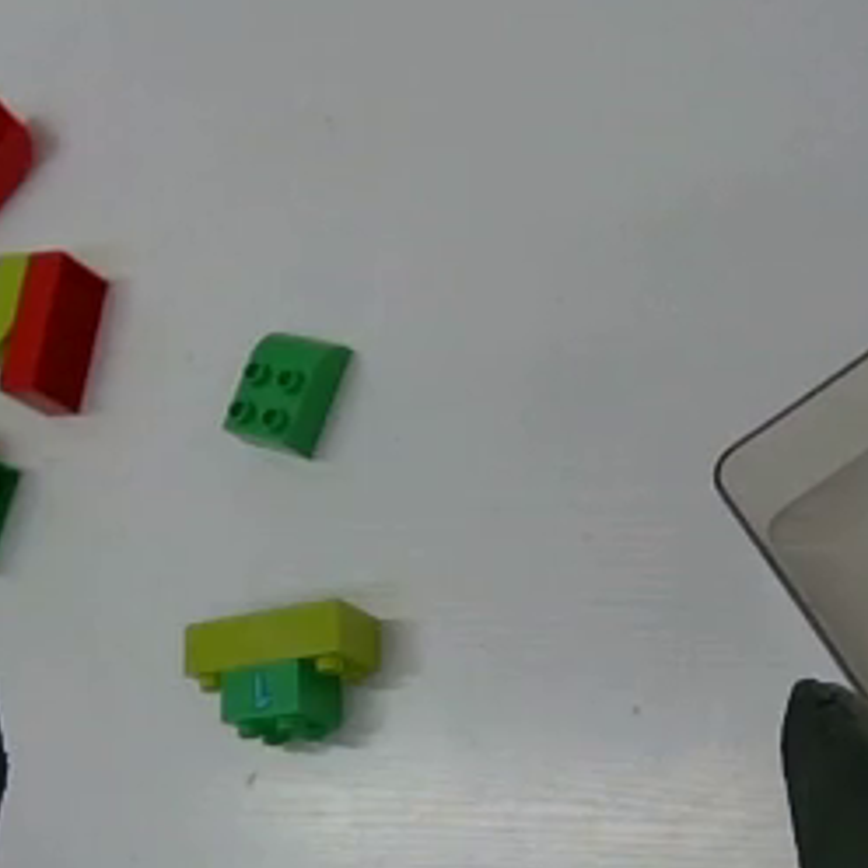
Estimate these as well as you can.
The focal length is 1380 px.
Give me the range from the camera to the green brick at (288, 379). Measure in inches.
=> roughly 20.6 inches
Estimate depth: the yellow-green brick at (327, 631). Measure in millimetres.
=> roughly 471 millimetres
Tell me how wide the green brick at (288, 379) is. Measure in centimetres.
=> roughly 3.6 centimetres
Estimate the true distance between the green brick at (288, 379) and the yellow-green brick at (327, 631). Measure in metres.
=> roughly 0.108 metres
